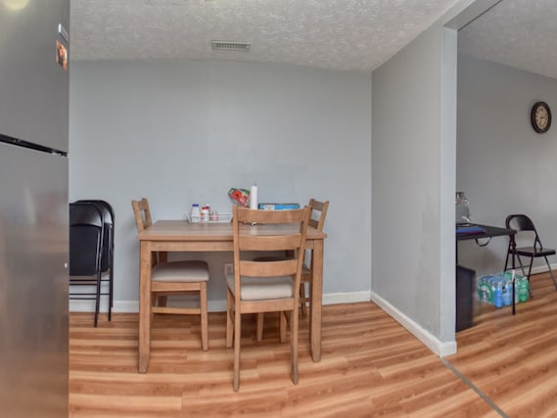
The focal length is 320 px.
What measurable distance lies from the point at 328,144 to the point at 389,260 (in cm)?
119

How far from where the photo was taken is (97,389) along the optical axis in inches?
67.1

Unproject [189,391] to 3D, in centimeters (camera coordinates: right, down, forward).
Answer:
(-48, 98, 172)

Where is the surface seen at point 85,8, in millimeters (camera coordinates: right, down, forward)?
(-1201, -1249, 1974)

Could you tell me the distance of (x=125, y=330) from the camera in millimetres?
2435

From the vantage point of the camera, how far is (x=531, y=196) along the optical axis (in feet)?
11.6

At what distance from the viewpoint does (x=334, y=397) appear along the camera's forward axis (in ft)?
5.51

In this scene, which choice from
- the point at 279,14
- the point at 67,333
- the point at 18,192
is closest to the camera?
the point at 18,192

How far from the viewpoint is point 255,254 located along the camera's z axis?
289 centimetres

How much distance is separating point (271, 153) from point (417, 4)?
4.97 ft

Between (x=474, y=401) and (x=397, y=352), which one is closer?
(x=474, y=401)

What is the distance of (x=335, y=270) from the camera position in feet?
10.0

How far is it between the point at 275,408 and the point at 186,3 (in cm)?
237

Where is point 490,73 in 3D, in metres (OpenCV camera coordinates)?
(2.20, -1.40, 3.34)

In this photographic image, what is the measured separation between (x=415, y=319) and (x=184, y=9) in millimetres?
2683

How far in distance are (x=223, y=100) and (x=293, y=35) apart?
0.83m

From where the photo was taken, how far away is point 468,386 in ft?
5.85

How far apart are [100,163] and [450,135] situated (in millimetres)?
2750

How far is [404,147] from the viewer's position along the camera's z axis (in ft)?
8.24

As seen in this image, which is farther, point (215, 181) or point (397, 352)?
point (215, 181)

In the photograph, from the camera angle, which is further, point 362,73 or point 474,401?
point 362,73

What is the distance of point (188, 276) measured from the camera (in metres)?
2.11

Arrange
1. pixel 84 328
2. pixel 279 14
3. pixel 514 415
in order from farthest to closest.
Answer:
pixel 84 328 → pixel 279 14 → pixel 514 415
